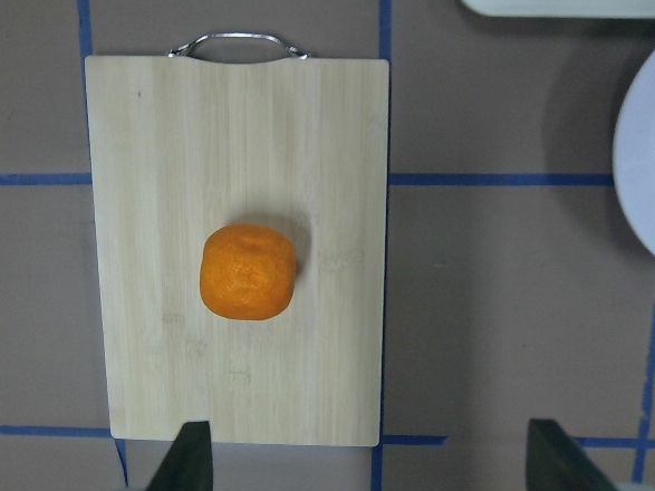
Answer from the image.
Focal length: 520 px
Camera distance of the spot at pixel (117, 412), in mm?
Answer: 439
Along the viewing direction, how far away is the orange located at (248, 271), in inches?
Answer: 13.8
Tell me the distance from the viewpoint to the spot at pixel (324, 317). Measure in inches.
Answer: 16.1
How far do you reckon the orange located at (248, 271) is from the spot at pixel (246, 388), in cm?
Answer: 12.7
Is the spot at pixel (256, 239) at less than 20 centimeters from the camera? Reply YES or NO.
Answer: NO
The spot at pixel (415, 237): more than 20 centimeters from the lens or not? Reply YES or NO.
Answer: YES
